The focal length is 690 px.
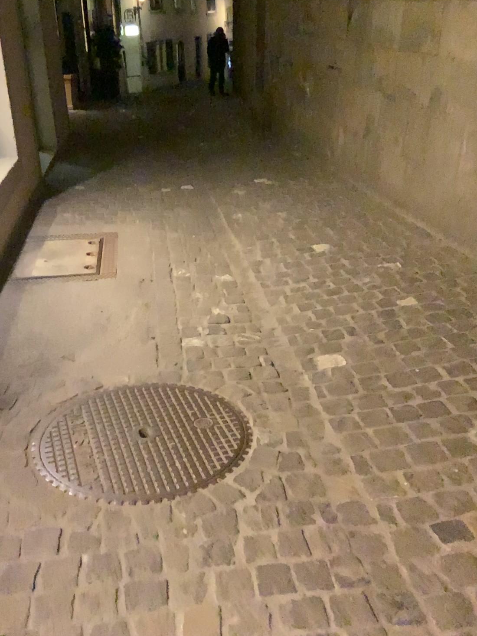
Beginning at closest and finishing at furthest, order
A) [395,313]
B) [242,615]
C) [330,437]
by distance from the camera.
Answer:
1. [242,615]
2. [330,437]
3. [395,313]

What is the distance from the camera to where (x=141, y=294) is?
137 inches

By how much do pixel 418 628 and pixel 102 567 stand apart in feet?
2.59

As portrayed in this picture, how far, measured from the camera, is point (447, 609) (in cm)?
165

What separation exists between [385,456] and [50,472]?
1048 millimetres

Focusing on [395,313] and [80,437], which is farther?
[395,313]

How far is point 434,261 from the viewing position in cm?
372

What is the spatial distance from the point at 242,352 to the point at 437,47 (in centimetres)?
235

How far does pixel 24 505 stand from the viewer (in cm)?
199

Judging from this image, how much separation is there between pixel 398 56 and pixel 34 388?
3323 mm

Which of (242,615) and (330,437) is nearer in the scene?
(242,615)

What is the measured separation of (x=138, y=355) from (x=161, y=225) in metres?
1.80

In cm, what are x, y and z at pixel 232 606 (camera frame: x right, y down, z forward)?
(-1, 69, 167)

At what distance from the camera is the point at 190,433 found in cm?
234

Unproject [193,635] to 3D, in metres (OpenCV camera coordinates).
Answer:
(-0.10, 0.73, 1.59)

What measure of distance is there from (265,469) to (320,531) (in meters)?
0.31

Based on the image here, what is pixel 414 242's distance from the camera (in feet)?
13.2

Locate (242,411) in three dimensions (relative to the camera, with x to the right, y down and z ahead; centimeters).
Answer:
(1, 33, 247)

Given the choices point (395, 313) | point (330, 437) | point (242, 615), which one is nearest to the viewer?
point (242, 615)

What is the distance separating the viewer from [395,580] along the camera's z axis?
1737mm

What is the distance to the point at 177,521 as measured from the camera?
6.36ft

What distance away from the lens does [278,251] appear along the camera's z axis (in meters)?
4.01
